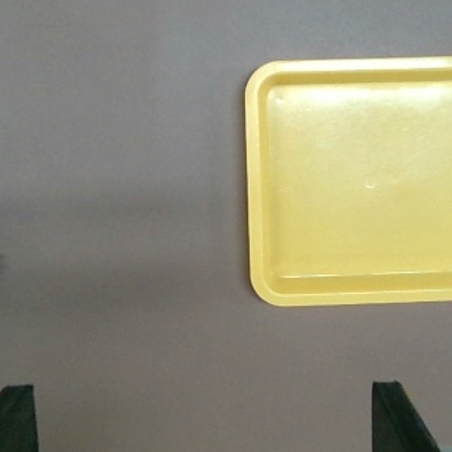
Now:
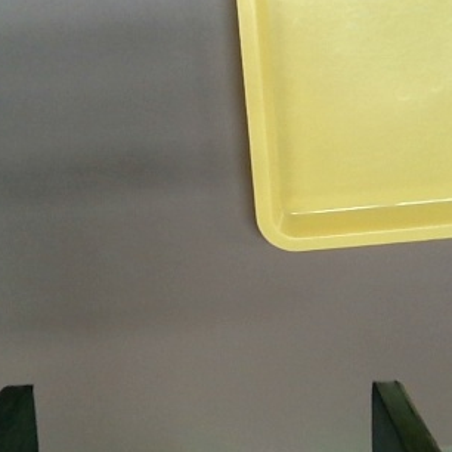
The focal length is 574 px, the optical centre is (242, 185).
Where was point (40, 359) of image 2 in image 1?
[51, 401]
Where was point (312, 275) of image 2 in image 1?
[294, 333]
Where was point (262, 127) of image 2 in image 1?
[259, 200]
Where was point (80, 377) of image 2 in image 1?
[84, 421]
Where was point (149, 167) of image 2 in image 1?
[166, 230]
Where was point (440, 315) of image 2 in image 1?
[405, 378]
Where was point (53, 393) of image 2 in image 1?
[58, 436]
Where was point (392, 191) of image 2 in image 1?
[361, 262]
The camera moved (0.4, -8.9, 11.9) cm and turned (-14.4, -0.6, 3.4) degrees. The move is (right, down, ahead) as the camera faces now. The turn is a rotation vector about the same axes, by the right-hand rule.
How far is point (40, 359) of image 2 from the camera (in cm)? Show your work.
In image 1: (51, 401)
Lens distortion: small
With the camera's turn undone = (51, 401) rotated by (14.4, 0.6, -3.4) degrees = (77, 257)
Disparity in y = 257 - 359 = -102 px
Pixels from centre = 257 - 185 = 72 px
Depth = (focal length × move down - pixels from centre × move ahead) / disparity = (574 × (-8.9) - 72 × 11.9) / (-102) = (-5108.6 - 856.8) / (-102) = -5965.4 / (-102) = 58.5 cm
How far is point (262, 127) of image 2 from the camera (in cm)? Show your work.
In image 1: (259, 200)
Lens distortion: small
With the camera's turn undone = (259, 200) rotated by (14.4, 0.6, -3.4) degrees = (262, 52)
Disparity in y = 52 - 127 = -75 px
Pixels from centre = 52 - 185 = -133 px
Depth = (focal length × move down - pixels from centre × move ahead) / disparity = (574 × (-8.9) - (-133) × 11.9) / (-75) = (-5108.6 - (-1582.7)) / (-75) = -3525.9 / (-75) = 47.0 cm
